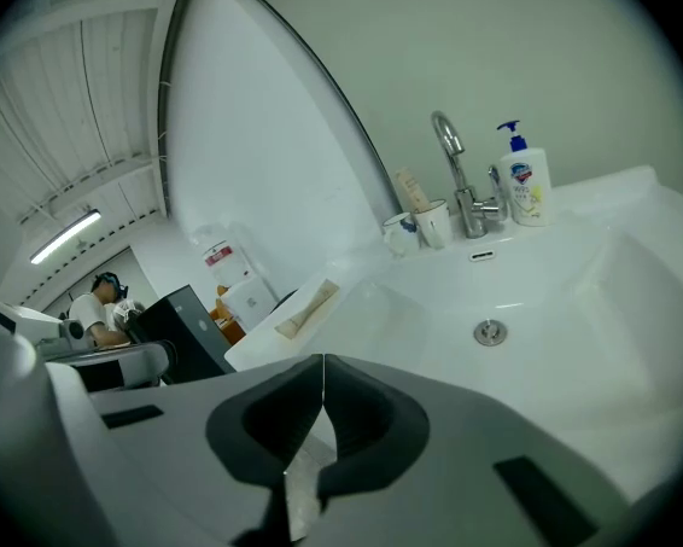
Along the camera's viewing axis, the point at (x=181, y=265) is 2.8 meters out.
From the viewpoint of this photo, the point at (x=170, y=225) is 2.7 meters away.
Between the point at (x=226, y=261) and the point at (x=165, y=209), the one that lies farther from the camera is the point at (x=165, y=209).
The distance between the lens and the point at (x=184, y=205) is 1.8 meters.
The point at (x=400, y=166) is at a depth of 0.5 meters.
